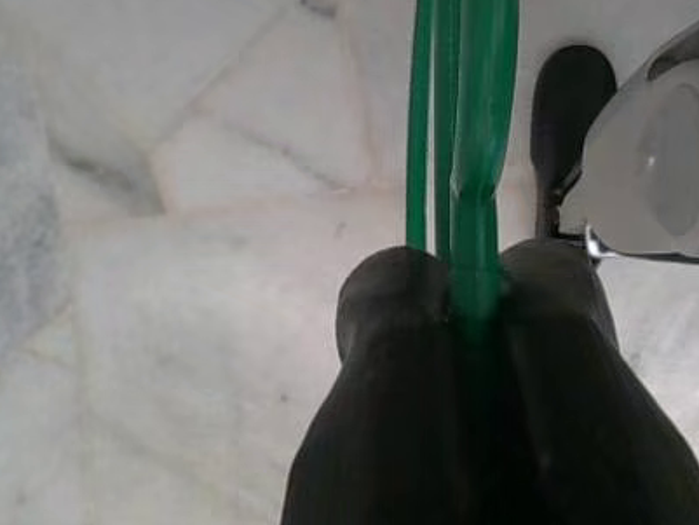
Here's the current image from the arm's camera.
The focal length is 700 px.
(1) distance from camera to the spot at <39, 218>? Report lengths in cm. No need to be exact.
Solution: 67 cm
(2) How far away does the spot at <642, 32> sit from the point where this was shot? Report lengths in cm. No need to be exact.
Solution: 55 cm
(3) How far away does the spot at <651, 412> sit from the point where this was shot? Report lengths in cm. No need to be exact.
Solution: 7 cm
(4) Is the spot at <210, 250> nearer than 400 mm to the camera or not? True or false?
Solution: False
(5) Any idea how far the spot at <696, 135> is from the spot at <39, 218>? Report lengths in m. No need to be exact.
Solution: 0.60 m
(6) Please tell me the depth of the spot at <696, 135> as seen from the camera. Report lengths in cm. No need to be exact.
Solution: 24 cm
